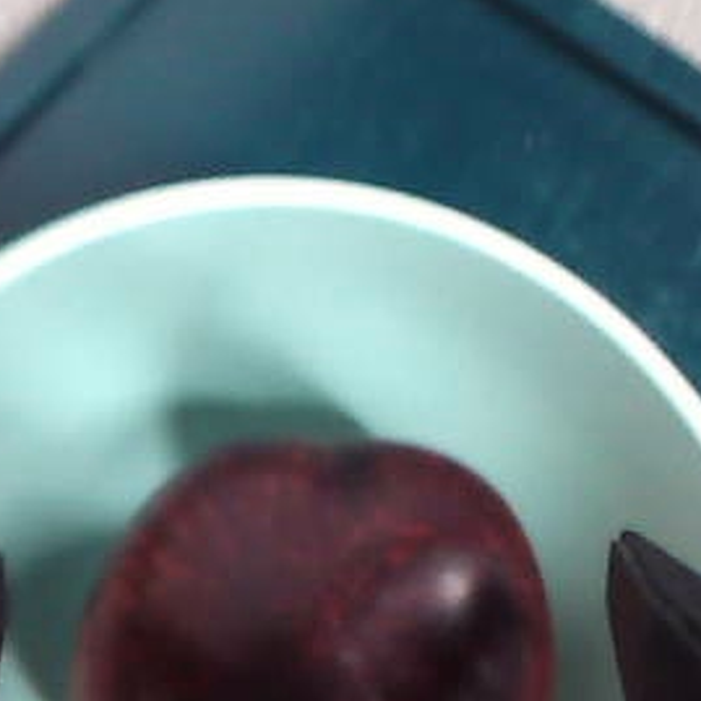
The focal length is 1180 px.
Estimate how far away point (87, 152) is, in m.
0.213
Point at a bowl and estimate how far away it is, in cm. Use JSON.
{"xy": [183, 319], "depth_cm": 16.8}
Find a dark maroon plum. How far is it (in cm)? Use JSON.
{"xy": [311, 689], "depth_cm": 13.0}
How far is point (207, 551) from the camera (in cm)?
14.1
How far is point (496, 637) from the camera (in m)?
0.137
